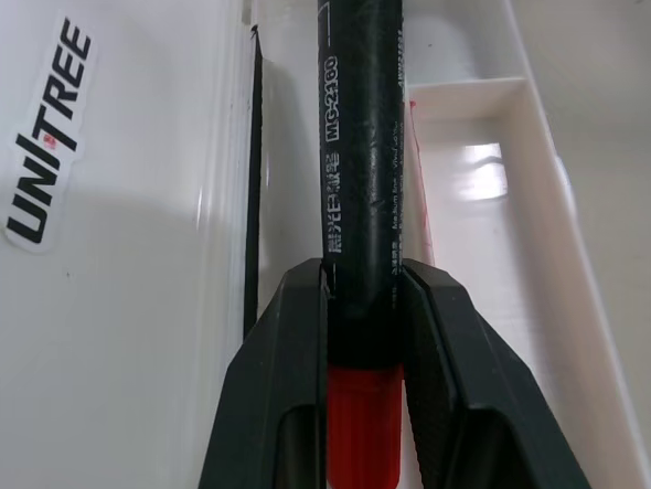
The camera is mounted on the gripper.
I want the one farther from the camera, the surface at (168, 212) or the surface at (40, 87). surface at (168, 212)
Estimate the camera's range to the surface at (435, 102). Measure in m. 0.141
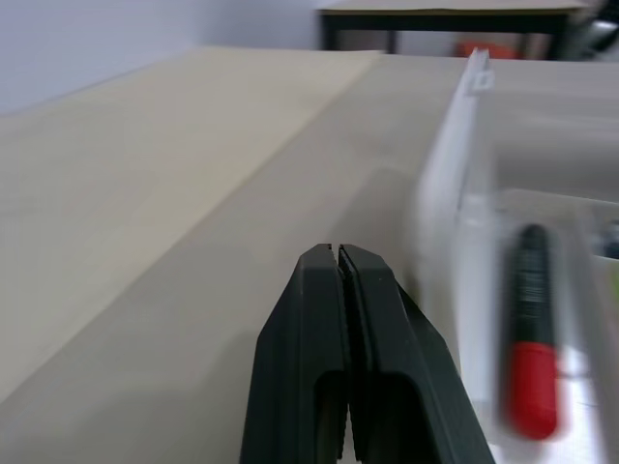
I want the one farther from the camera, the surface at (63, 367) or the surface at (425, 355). surface at (63, 367)
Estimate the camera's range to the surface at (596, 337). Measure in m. 0.150
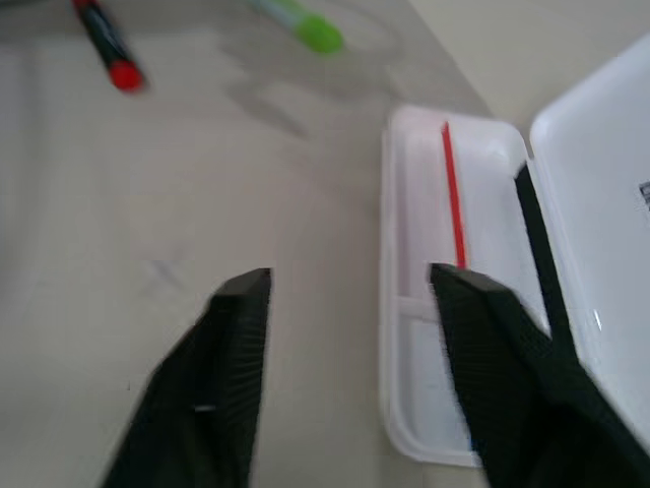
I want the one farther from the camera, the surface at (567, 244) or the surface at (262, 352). surface at (567, 244)
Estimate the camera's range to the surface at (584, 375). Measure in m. 0.063
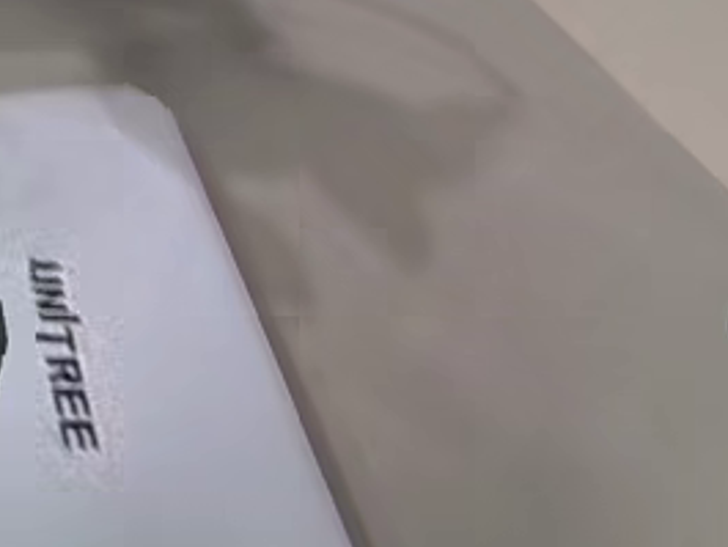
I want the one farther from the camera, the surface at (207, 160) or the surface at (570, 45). surface at (570, 45)
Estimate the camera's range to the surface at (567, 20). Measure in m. 0.449
